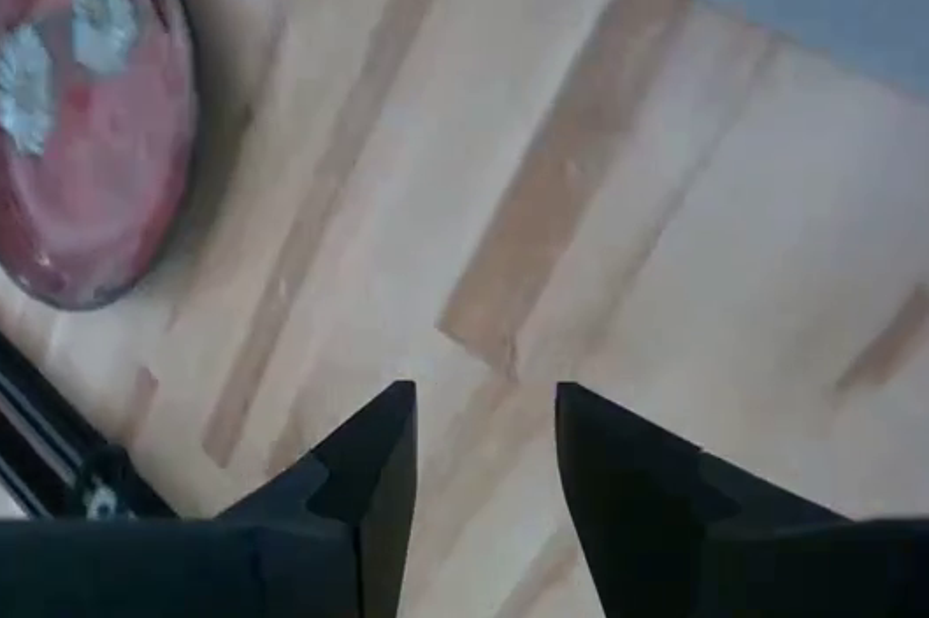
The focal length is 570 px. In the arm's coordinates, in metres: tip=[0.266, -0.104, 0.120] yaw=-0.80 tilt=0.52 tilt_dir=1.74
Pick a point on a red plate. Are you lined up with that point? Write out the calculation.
Red plate: at (72, 58)
Where the gripper would land: (606, 342)
Error right in the picture ≈ -0.294 m
Error up in the picture ≈ 0.153 m
Picture right, in the arm's axes = (cos(yaw), sin(yaw)) = (cos(-0.80), sin(-0.80)) = (0.697, -0.717)
Picture up, in the arm's axes = (-sin(yaw), cos(yaw)) = (0.717, 0.697)
Move = error right × picture right + error up × picture up = -0.294 × (0.697, -0.717) + 0.153 × (0.717, 0.697) = (-0.095, 0.317) m
New position = tip + move = (0.266, -0.104) + (-0.095, 0.317) = (0.171, 0.213) m
Length of the move = √((-0.095)² + 0.317²) = 0.331 m
Lined up (within 0.02 m)? 0.331 ≥ 0.02, so no
